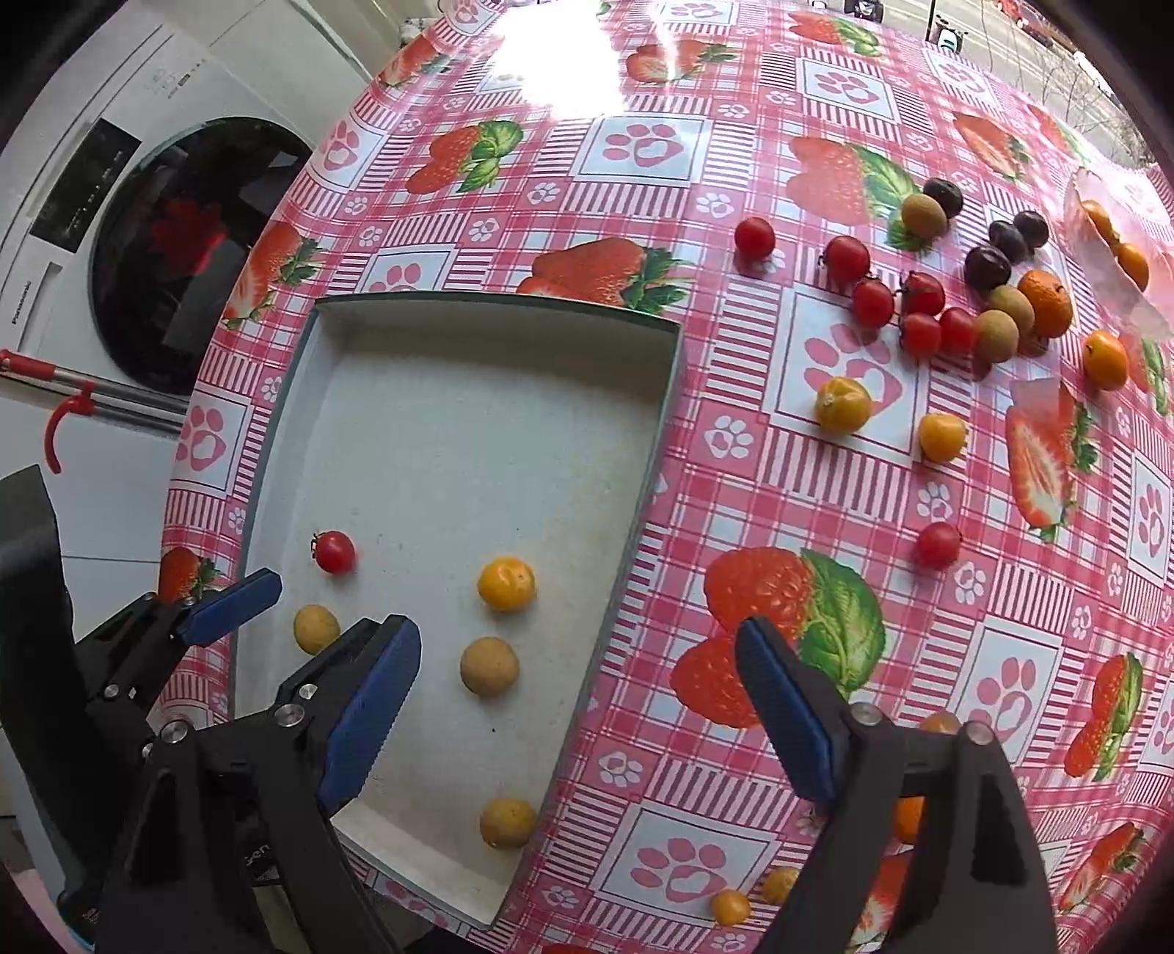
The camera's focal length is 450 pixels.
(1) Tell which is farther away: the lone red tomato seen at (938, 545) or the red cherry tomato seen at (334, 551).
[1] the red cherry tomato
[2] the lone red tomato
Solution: 1
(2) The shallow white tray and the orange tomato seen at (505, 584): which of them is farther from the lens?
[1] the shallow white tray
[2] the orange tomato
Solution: 1
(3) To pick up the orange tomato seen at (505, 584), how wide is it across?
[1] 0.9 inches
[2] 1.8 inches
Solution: 1
